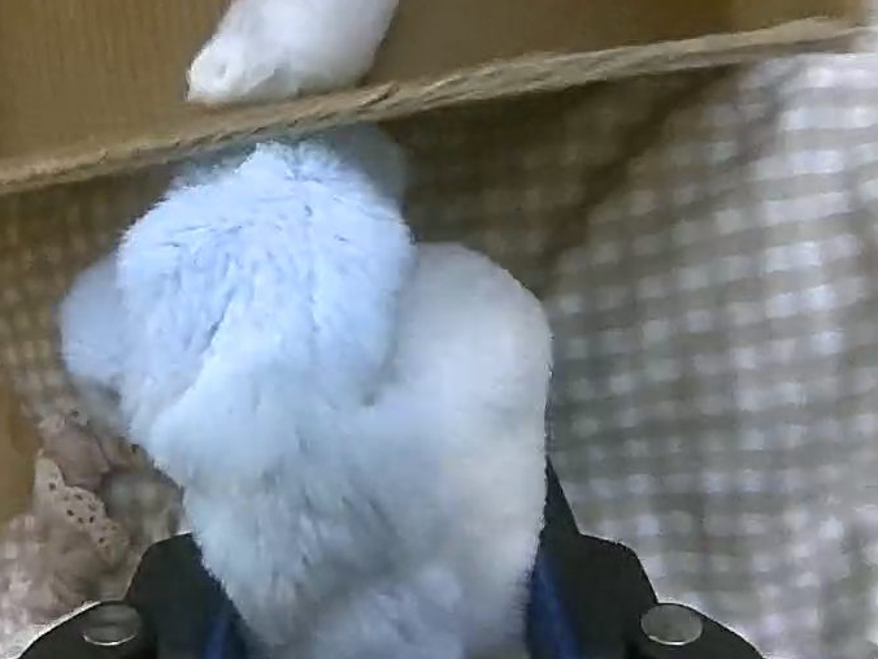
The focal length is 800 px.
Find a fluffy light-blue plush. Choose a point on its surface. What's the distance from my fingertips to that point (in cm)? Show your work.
Where the fingertips would meet: at (399, 494), depth ≈ 12.9 cm
Fluffy light-blue plush: at (335, 402), depth ≈ 8.5 cm
Forward = object depth − fingertip depth = 8.5 − 12.9 = -4.4 cm
Right of the fingertips ≈ -0.7 cm
Down from the fingertips ≈ -2.3 cm
Straight-line distance = √(forward² + right² + down²) = √((-4.4)² + (-0.7)² + (-2.3)²) = 5.0 cm
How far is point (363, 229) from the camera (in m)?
0.091
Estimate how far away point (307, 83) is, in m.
0.125
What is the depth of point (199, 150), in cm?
10.2
